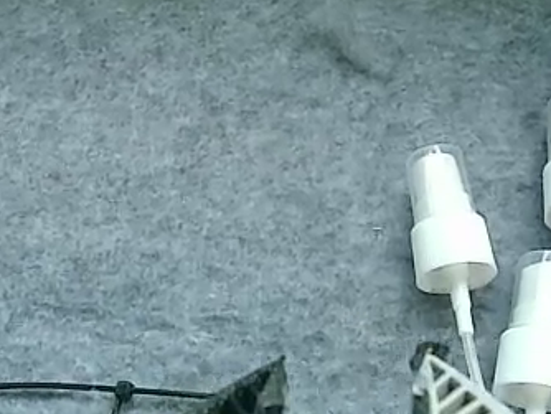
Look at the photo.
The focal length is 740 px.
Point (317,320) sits 8.8 in from the camera.
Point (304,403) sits 8.3 in from the camera.
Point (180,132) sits 10.4 in from the camera.
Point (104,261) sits 9.6 in from the camera.
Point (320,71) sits 10.5 in from the camera.
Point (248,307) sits 9.0 in from the camera.
